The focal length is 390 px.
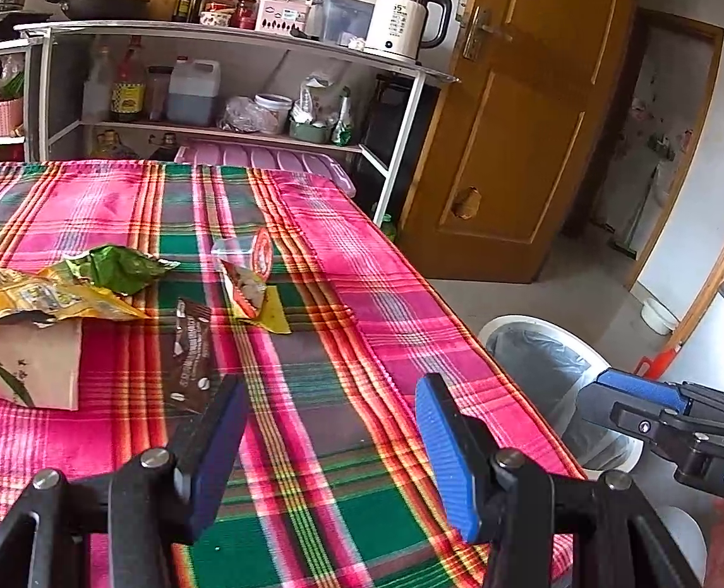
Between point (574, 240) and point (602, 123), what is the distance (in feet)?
5.054

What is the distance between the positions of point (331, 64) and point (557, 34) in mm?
801

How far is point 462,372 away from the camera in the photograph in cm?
28.5

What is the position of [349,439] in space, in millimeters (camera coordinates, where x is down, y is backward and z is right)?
(82, -210, -6)

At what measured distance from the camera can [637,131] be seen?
247.6 cm

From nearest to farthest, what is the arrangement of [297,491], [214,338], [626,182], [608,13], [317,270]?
[297,491], [214,338], [317,270], [608,13], [626,182]

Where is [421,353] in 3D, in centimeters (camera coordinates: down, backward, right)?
(4.5, -29.3, 4.6)

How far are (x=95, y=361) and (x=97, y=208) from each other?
0.217 metres

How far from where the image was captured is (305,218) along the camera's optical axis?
1.398 ft

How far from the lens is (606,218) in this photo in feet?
9.407

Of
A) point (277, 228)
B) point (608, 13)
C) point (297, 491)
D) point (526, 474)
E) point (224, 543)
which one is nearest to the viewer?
point (526, 474)

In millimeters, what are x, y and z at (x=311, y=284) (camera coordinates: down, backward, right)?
(-8, -327, -43)

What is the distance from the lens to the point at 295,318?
11.23 inches

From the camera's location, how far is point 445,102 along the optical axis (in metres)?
1.061

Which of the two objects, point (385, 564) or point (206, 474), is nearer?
point (206, 474)

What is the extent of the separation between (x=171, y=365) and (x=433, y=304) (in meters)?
0.232

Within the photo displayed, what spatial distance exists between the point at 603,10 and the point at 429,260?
1.255 meters

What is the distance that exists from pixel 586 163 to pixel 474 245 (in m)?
0.641

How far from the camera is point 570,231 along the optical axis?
2.700m

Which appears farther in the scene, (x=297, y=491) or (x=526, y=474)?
(x=297, y=491)

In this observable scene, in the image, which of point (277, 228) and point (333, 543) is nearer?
point (333, 543)

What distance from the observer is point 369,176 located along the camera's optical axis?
127.7 centimetres

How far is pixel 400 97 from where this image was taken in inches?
51.70
